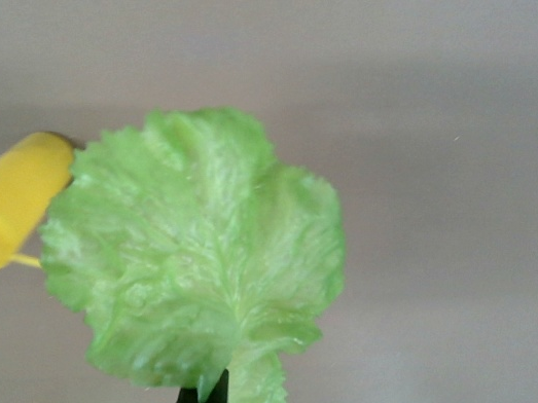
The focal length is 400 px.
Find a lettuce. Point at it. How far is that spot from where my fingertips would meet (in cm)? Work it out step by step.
Where the fingertips would meet: pixel (208, 393), depth ≈ 16.4 cm
Lettuce: pixel (196, 247), depth ≈ 13.9 cm
Forward = object depth - fingertip depth = 13.9 - 16.4 = -2.5 cm
Right of the fingertips ≈ -0.2 cm
Down from the fingertips ≈ -6.0 cm
Total distance = √(forward² + right² + down²) = √((-2.5)² + (-0.2)² + (-6.0)²) = 6.5 cm
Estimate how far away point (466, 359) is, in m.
0.517
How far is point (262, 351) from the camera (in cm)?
14.9
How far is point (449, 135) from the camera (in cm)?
34.5
